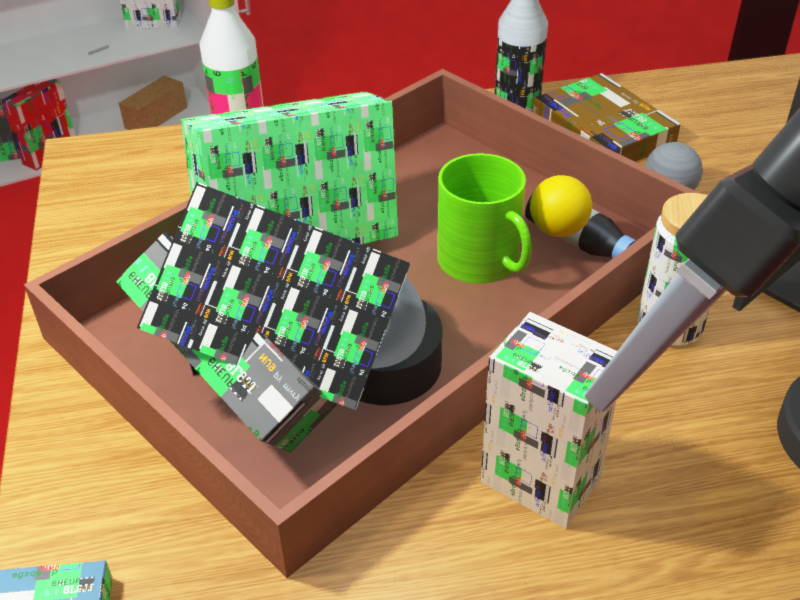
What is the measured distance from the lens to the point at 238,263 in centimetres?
86.6

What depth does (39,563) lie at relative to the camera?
2.695 ft

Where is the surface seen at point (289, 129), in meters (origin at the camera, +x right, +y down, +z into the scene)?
(-0.113, -0.174, 1.000)

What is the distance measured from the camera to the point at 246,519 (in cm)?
81.0

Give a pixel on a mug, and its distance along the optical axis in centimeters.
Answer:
(482, 227), 101.9 centimeters

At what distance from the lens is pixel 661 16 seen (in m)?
3.420

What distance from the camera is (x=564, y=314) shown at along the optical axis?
945 millimetres

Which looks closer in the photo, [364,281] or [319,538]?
[319,538]

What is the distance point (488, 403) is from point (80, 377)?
430 mm

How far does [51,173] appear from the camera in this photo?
1244mm

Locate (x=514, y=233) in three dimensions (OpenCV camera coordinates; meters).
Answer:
(0.122, -0.071, 1.046)

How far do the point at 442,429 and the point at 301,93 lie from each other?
2344mm

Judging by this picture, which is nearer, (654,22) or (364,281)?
(364,281)

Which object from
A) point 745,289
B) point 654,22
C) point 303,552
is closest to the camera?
point 745,289

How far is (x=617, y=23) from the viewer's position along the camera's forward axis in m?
3.386

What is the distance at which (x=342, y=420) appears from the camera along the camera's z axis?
0.929 m

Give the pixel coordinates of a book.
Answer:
(274, 291)

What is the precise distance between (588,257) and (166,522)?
0.543 meters

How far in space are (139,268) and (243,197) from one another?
0.478ft
